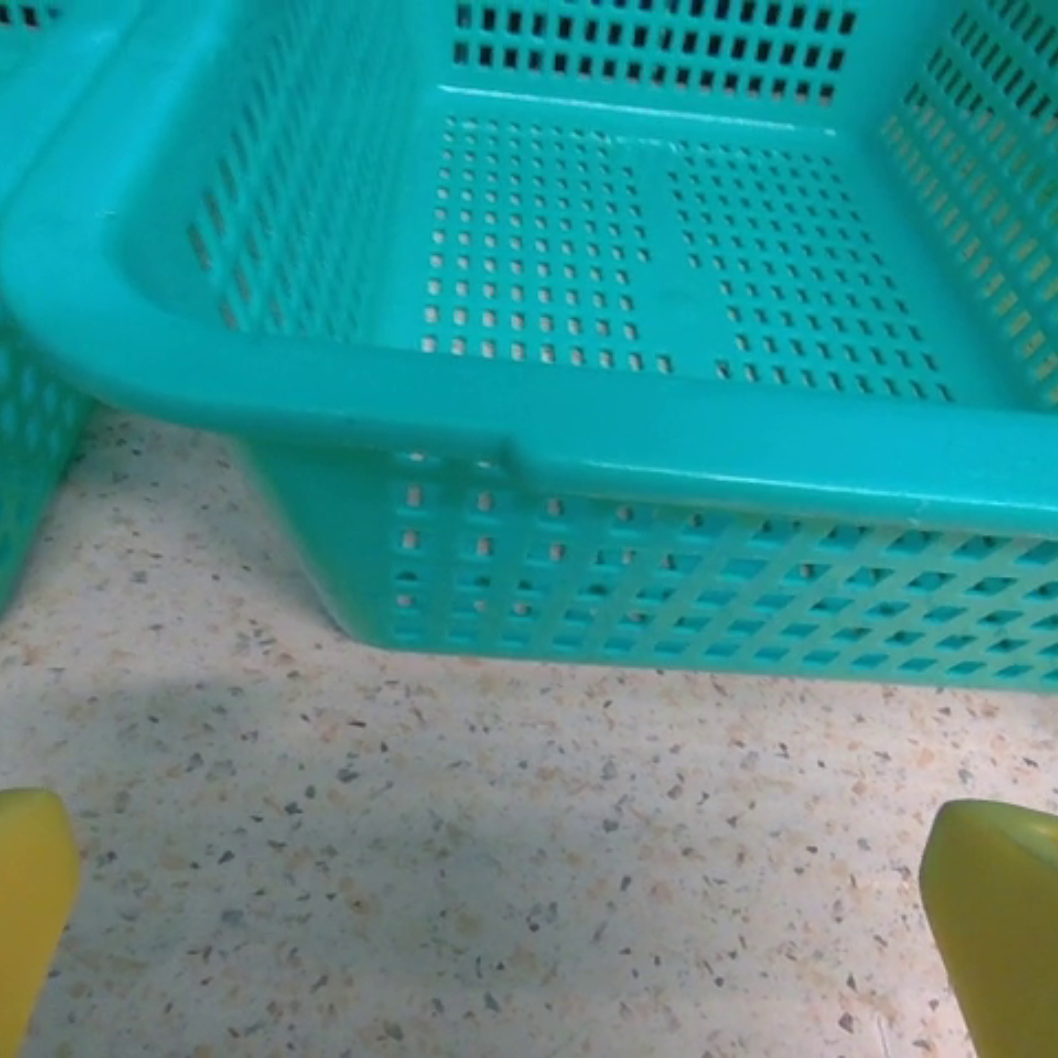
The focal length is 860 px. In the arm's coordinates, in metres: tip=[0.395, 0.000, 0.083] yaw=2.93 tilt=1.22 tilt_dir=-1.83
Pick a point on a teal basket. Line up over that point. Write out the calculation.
Teal basket: pixel (741, 336)
Where the gripper would land: (449, 1010)
Offset right in the picture ≈ 0.086 m
Offset up in the picture ≈ 0.200 m
Picture right, in the arm's axes = (cos(yaw), sin(yaw)) = (cos(2.93), sin(2.93)) = (-0.978, 0.210)
Picture up, in the arm's axes = (-sin(yaw), cos(yaw)) = (-0.210, -0.978)
Move = offset right · picture right + offset up · picture up = 0.086 · (-0.978, 0.210) + 0.200 · (-0.210, -0.978) = (-0.126, -0.178) m
New position = tip + move = (0.395, 0.000) + (-0.126, -0.178) = (0.269, -0.178) m
Distance to move = √((-0.126)² + (-0.178)²) = 0.218 m
Lined up to begin with (within 0.02 m)? 0.218 ≥ 0.02, so no
